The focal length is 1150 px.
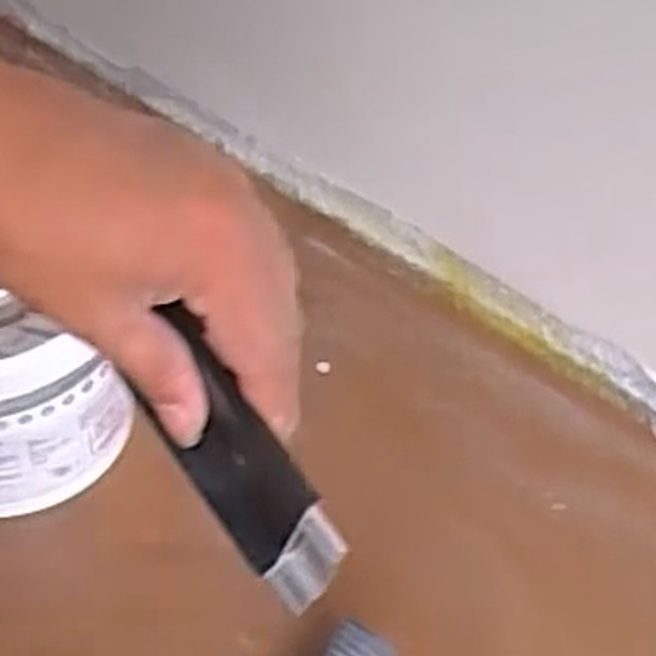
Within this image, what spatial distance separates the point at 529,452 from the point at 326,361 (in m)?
0.156

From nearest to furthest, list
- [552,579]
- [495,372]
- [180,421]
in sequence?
1. [180,421]
2. [552,579]
3. [495,372]

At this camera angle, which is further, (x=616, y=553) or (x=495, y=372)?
(x=495, y=372)

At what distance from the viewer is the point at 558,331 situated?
83.3cm

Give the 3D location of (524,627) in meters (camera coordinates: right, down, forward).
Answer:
(0.116, 0.177, 0.687)

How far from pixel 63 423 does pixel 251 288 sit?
1.201 ft

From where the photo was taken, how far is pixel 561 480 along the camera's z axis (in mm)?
759

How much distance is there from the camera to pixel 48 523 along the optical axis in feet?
2.390

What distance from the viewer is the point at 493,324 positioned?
2.803ft

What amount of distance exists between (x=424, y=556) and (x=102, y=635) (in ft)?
0.651

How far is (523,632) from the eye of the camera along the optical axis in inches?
26.96

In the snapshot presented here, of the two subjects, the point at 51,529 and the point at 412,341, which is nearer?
the point at 51,529

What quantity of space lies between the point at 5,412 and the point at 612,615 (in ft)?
1.230

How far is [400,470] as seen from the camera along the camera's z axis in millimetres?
757

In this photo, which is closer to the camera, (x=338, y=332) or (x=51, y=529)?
(x=51, y=529)

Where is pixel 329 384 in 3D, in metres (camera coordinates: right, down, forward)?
(0.001, 0.040, 0.812)

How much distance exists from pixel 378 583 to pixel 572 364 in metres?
0.228

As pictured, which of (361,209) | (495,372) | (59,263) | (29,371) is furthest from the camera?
(361,209)

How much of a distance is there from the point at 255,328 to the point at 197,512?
1.312 ft

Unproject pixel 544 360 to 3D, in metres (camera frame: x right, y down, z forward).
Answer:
(0.156, 0.023, 0.832)

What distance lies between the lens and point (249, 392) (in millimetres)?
369

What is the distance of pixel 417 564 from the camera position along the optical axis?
710 mm

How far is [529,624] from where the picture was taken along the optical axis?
27.09 inches
